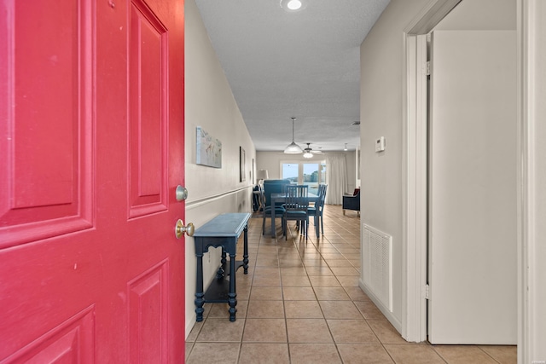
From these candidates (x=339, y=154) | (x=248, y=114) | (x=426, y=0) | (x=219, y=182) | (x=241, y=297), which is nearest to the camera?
(x=426, y=0)

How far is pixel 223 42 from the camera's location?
8.09 feet

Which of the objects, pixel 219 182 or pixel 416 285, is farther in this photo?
pixel 219 182

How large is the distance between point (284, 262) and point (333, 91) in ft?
8.21

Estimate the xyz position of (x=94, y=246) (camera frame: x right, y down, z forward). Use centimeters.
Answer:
(-38, 14, 55)

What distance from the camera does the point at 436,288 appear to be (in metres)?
1.65

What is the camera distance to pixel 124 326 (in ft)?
2.14

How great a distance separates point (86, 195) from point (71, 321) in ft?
0.80

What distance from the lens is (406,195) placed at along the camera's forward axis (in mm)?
1690

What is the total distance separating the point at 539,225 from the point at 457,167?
0.93m

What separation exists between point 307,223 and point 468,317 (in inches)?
126

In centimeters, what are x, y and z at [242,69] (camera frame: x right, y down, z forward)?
(-36, -132, 307)

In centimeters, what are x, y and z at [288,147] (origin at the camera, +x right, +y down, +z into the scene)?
(38, -83, 632)

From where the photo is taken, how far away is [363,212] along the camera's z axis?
7.97 feet

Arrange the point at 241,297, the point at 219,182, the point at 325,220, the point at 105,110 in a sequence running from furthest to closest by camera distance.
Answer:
the point at 325,220
the point at 219,182
the point at 241,297
the point at 105,110

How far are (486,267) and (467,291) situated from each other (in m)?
0.19

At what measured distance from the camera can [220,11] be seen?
200 cm

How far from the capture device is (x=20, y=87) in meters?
0.42

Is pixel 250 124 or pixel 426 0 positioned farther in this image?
pixel 250 124

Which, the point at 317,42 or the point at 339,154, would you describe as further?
the point at 339,154

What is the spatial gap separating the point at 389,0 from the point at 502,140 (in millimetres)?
1229

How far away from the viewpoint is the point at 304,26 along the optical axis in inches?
86.0

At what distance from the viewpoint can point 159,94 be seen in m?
0.83
